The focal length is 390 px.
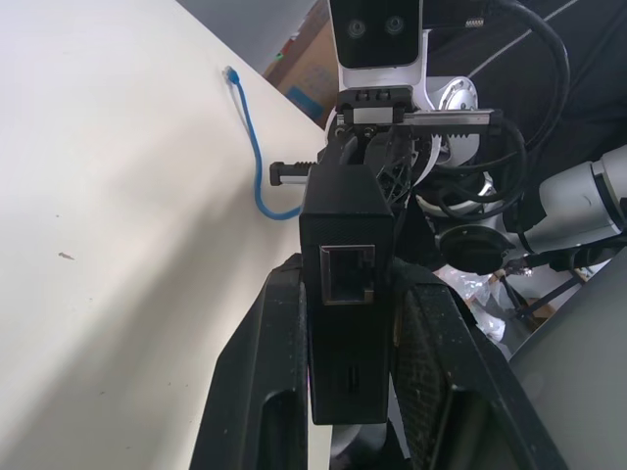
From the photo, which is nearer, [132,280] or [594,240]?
[132,280]

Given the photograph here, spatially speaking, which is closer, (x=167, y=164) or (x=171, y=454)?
(x=171, y=454)

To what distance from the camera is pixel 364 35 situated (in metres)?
0.164

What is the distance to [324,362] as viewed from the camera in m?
0.091

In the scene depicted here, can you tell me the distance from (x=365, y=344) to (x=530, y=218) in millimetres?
318

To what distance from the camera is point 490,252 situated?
12.93 inches

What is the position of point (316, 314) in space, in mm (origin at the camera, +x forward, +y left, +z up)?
(86, -1, -17)

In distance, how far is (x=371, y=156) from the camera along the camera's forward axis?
0.160 metres

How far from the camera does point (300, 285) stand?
8.3 cm

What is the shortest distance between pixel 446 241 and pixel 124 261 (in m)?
0.258

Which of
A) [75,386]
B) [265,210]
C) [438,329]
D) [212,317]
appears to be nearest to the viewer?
[438,329]

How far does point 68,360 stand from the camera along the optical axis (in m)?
0.180

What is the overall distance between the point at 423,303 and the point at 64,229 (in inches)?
8.52

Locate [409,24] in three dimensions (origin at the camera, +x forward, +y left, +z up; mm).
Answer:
(158, -40, 87)

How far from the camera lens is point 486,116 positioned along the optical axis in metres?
0.173

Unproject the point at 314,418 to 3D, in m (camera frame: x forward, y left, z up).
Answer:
(0.098, 0.000, -0.046)

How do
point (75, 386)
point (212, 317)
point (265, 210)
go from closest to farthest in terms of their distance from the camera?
point (75, 386) < point (212, 317) < point (265, 210)

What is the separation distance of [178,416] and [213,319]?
6.8 centimetres

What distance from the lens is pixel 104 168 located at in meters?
0.268

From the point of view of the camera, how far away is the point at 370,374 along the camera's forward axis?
0.298ft

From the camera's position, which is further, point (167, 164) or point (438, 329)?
point (167, 164)

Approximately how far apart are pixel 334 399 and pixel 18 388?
0.147m

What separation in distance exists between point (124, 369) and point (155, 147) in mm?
194
